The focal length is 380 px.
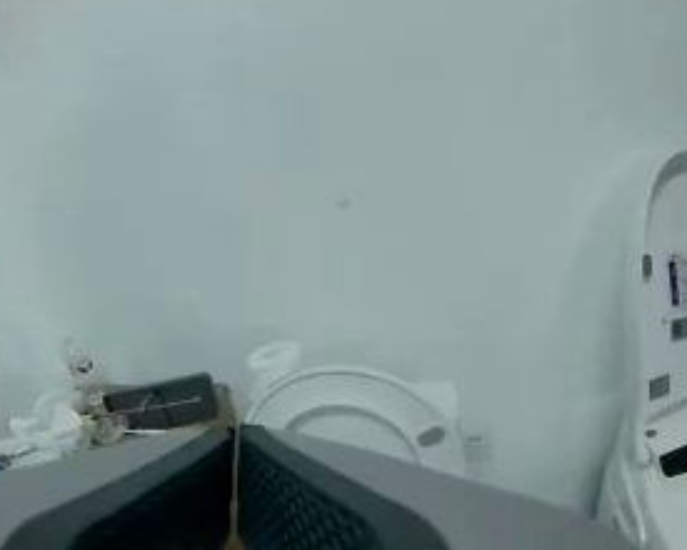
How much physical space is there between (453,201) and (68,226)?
1.044 metres

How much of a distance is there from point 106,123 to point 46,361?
2.862 feet

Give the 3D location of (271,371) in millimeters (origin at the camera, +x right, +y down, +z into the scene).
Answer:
(-117, 163, 617)

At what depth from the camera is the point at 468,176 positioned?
2.476 feet

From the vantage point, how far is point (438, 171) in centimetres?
76.1

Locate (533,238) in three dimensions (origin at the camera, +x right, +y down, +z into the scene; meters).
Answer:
(0.390, -0.069, 0.765)

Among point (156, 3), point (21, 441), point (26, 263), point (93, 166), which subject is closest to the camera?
point (21, 441)

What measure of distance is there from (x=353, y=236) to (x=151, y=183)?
20.72 inches

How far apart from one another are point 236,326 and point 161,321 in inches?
8.92

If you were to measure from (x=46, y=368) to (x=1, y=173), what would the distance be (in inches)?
28.59

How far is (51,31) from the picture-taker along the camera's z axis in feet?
2.573

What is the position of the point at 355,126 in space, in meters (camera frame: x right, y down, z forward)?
(0.034, -0.307, 0.760)

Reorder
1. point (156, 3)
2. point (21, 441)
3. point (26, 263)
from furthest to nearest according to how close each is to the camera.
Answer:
1. point (26, 263)
2. point (156, 3)
3. point (21, 441)

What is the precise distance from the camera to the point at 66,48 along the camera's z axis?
791mm

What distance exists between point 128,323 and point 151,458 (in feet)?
3.399

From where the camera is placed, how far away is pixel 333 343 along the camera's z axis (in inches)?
34.35

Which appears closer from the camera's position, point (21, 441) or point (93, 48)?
point (21, 441)

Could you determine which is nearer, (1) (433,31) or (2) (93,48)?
(1) (433,31)

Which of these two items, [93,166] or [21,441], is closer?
[21,441]

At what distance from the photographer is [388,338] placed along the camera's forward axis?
85.2 cm

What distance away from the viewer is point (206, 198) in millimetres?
839

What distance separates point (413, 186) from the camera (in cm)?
77.3

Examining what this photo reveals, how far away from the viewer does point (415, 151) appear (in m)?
0.757
